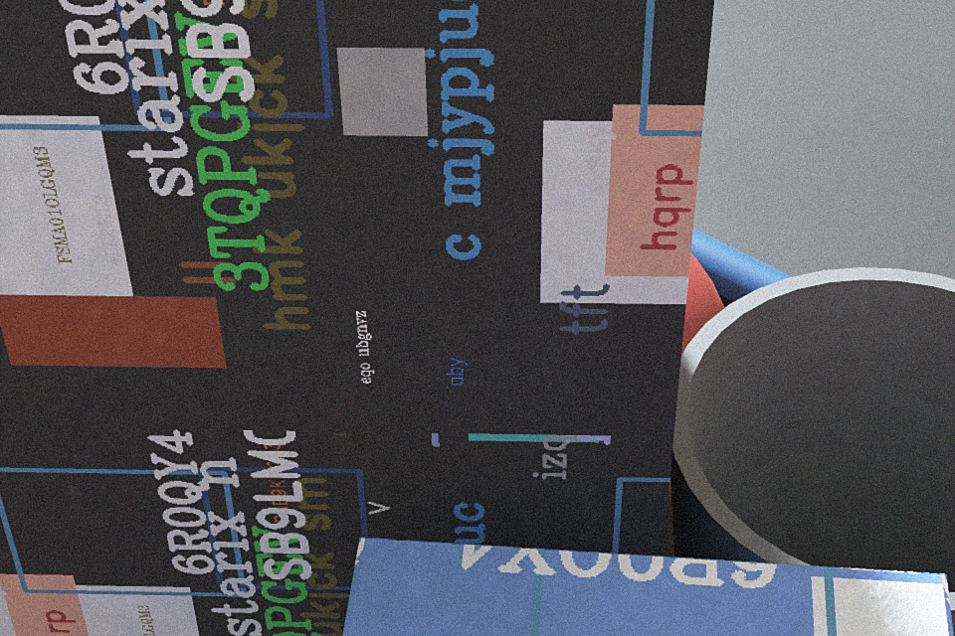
1. The spot at pixel (518, 406) — depth?
Approximately 237 mm
2. Range to the spot at pixel (357, 149)?
Approximately 209 mm
3. Give the depth of the spot at pixel (727, 501) relative to the camera.
Approximately 319 mm
4. I want to know how far the spot at pixel (386, 562) is from the camera.
Approximately 232 mm
